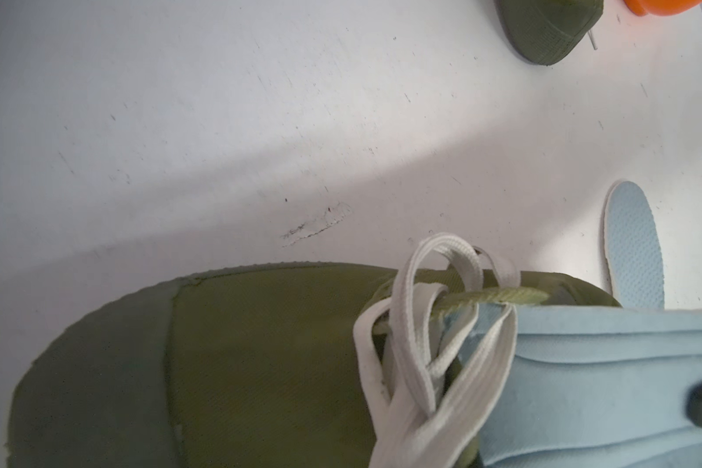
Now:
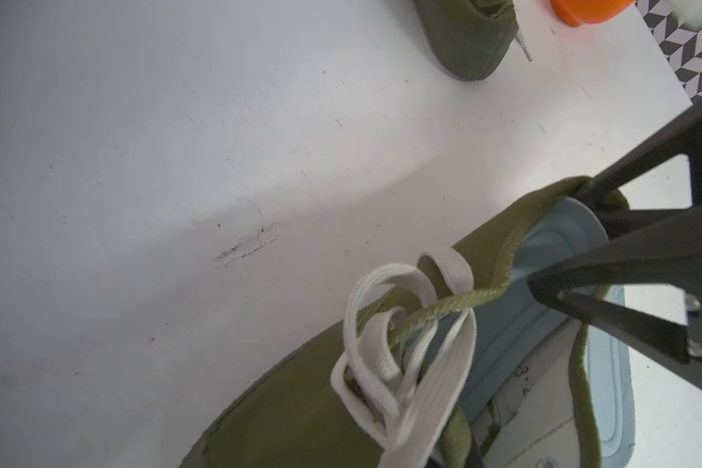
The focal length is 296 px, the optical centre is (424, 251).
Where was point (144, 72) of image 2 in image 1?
[209, 18]
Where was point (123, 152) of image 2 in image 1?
[188, 108]
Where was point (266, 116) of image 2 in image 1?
[335, 82]
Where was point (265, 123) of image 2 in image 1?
[333, 90]
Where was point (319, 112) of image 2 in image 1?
[387, 84]
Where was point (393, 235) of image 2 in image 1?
[455, 225]
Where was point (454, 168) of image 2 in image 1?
[516, 159]
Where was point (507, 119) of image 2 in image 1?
[568, 111]
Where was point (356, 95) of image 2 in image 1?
[425, 69]
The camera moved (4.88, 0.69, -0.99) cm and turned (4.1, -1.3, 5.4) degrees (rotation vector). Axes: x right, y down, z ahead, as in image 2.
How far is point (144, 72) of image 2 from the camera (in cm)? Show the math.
Match in image 1: (209, 18)
Lens distortion: small, but non-square pixels can throw off triangulation
Depth by eye ≈ 18.1 cm
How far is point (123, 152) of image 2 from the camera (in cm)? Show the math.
Match in image 1: (188, 108)
Lens distortion: small, but non-square pixels can throw off triangulation
Depth by eye ≈ 16.8 cm
